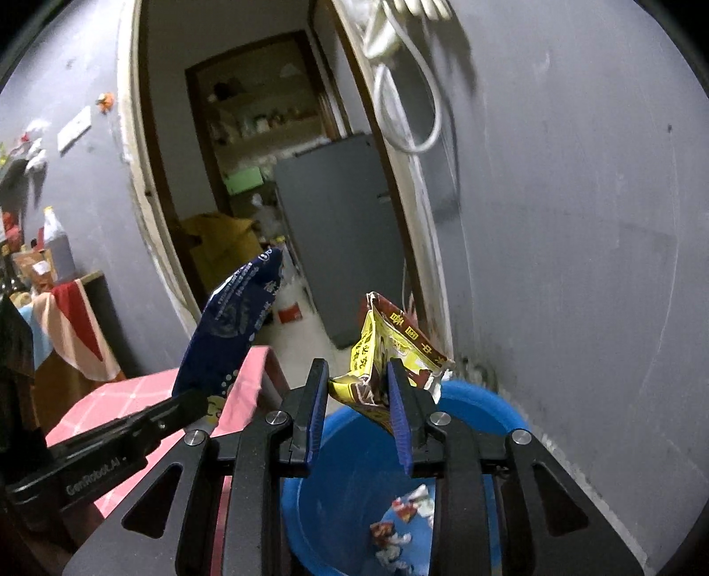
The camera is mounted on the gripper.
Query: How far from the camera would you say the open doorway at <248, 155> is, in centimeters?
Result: 163.6cm
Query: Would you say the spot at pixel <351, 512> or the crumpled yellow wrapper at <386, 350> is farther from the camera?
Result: the spot at pixel <351, 512>
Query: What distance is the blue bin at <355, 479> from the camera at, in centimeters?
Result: 33.6cm
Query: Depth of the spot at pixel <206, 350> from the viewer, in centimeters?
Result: 15.3cm
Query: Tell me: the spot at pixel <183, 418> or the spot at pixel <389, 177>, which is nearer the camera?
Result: the spot at pixel <183, 418>
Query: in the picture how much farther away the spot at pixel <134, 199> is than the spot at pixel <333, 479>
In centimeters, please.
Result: 23.0cm
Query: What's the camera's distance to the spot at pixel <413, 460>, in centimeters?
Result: 6.5cm
